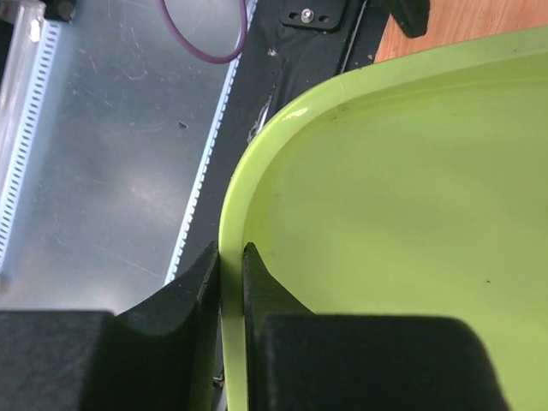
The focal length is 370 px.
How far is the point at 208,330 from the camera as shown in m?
0.08

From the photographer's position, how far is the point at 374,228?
0.18m

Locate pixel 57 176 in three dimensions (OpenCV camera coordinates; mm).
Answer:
(-335, -44, 546)

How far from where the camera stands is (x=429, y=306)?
7.71 inches

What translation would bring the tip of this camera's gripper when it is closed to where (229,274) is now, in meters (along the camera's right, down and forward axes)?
(0.002, 0.004, -0.025)

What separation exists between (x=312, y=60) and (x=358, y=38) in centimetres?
5.0

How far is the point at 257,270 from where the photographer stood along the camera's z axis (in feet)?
0.36

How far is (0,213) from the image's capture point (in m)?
0.60

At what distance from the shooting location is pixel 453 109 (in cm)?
16.3

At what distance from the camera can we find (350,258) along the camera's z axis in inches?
7.17

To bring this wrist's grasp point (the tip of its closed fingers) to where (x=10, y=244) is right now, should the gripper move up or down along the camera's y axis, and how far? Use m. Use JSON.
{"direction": "down", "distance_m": 0.048}

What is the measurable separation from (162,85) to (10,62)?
352 millimetres

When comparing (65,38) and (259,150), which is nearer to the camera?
(259,150)

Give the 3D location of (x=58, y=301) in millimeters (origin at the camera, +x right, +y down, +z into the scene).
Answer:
(-328, 147, 537)

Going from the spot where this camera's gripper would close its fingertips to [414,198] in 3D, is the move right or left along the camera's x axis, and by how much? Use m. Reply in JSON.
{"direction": "right", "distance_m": 0.082}

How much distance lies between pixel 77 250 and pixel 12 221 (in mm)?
169

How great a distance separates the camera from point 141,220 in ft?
1.57

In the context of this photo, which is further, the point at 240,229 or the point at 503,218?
the point at 503,218

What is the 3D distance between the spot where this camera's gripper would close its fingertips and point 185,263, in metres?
0.32

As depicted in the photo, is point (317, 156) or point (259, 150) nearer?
point (259, 150)

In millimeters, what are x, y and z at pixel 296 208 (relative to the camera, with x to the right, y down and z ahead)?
(10, 1, 165)

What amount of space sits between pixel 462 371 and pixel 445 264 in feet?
0.56

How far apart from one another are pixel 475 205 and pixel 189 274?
143mm

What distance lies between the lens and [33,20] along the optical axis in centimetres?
58.2

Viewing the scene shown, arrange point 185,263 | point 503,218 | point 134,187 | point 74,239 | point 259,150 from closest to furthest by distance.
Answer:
point 259,150 → point 503,218 → point 185,263 → point 134,187 → point 74,239

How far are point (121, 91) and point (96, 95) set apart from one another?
1.96 inches

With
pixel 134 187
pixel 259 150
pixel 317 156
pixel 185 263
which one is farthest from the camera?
pixel 134 187
